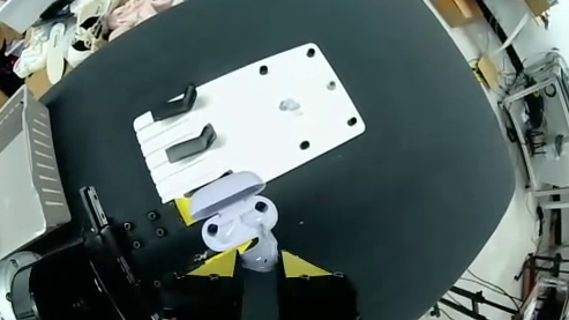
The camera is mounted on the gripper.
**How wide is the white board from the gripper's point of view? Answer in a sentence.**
Edge to edge, the white board spans 15.8 cm.

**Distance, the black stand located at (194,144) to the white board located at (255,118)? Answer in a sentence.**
The distance from the black stand to the white board is 8.9 cm.

